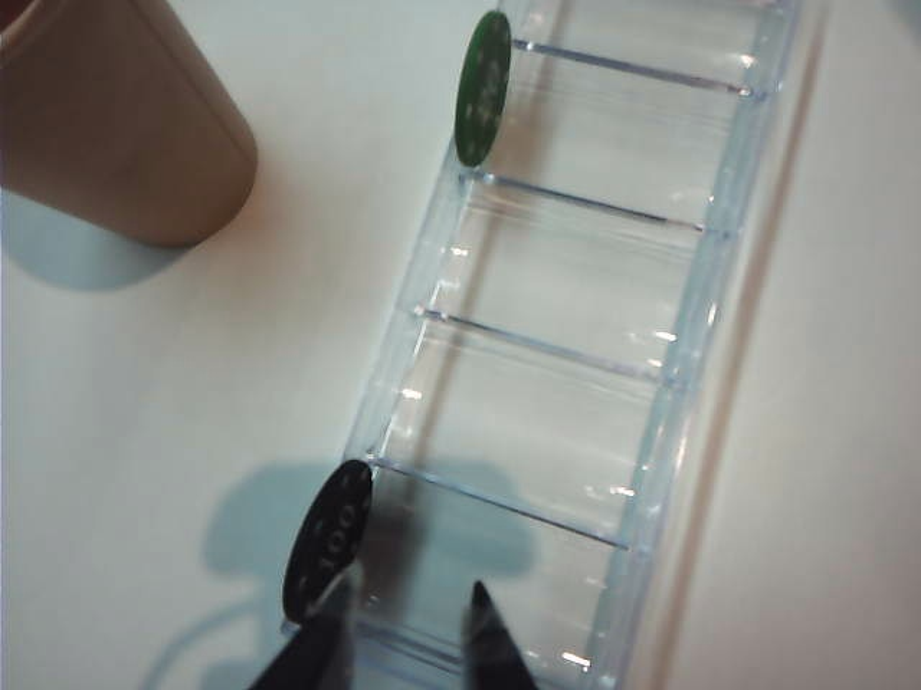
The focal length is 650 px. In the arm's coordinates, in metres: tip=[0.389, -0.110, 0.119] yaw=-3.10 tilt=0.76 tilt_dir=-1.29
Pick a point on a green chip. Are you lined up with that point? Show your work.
Green chip: pixel (484, 78)
Spot straight below the gripper: (500, 561)
Offset right in the image ≈ 0.000 m
Offset up in the image ≈ 0.118 m
Image right, in the arm's axes = (cos(yaw), sin(yaw)) = (cos(-3.10), sin(-3.10)) = (-0.999, -0.042)
Image up, in the arm's axes = (-sin(yaw), cos(yaw)) = (0.042, -0.999)
Move = offset right × image right + offset up × image up = 0.000 × (-0.999, -0.042) + 0.118 × (0.042, -0.999) = (0.005, -0.118) m
Goal = tip + move = (0.389, -0.110) + (0.005, -0.118) = (0.394, -0.228) m
Length of the move = √(0.005² + (-0.118)²) = 0.118 m
Lined up (within 0.02 m)? 0.118 ≥ 0.02, so no
